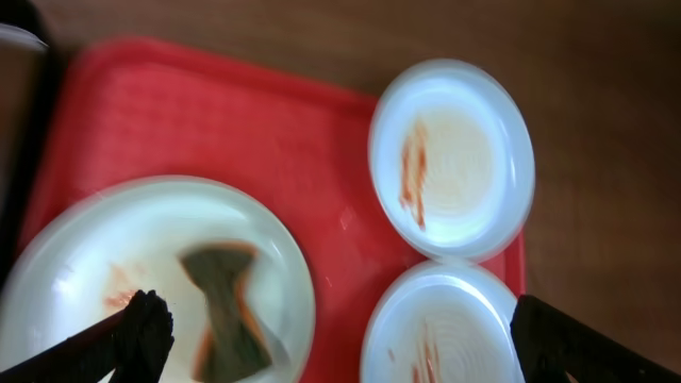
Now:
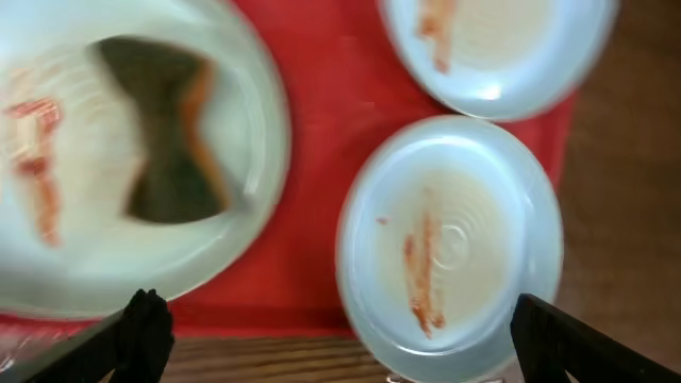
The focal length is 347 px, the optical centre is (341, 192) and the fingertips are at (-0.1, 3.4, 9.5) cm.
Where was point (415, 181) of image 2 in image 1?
[413, 318]
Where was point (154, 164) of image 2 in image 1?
[222, 339]
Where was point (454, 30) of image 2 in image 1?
[423, 194]
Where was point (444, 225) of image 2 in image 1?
[441, 352]
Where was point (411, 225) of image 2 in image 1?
[415, 356]
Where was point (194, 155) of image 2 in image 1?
[248, 325]
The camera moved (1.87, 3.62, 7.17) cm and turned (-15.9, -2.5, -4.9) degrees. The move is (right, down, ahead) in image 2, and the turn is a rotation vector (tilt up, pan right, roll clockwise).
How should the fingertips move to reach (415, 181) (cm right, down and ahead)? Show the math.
Match in image 1: (413, 318)
Lens distortion: small
Corrected for the turn = (413, 318) rotated by (15.9, 2.5, 4.9) degrees = (418, 223)
Shift in y = 223 - 181 = 42 px
Pixels from centre = 223 - 192 = 31 px
Depth = (focal length * move down - pixels from centre * move ahead) / shift = (347 * 3.62 - 31 * 7.17) / 42 = (1256.14 - 222.27) / 42 = 1033.87 / 42 = 24.6 cm
Right of the camera = (x - centre x) * depth / focal length = (415 - 341) * 24.6 / 347 = 5.2 cm
Down from the camera = (y - centre y) * depth / focal length = (181 - 192) * 24.6 / 347 = -0.8 cm
From the fingertips = (right, down, depth) - fingertips = (5.2, -0.8, 24.6) - (-0.1, 3.4, 9.5) = (5.3, -4.2, 15.1) cm
Would closing now pinch that exact spot? no
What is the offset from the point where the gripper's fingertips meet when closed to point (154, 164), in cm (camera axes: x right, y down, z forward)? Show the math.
Match in image 1: (222, 339)
Lens distortion: small
Corrected for the turn = (222, 339) rotated by (15.9, 2.5, 4.9) degrees = (239, 225)
Shift in x = 239 - 154 = 85 px
Pixels from centre = 239 - 341 = -102 px
Depth = (focal length * move right - pixels from centre * move ahead) / shift = (347 * 1.87 - (-102) * 7.17) / 85 = (648.89 - (-731.34)) / 85 = 1380.23 / 85 = 16.2 cm
Right of the camera = (x - centre x) * depth / focal length = (154 - 341) * 16.2 / 347 = -8.7 cm
Down from the camera = (y - centre y) * depth / focal length = (164 - 192) * 16.2 / 347 = -1.3 cm
From the fingertips = (right, down, depth) - fingertips = (-8.7, -1.3, 16.2) - (-0.1, 3.4, 9.5) = (-8.6, -4.7, 6.7) cm
Would closing now pinch that exact spot? no
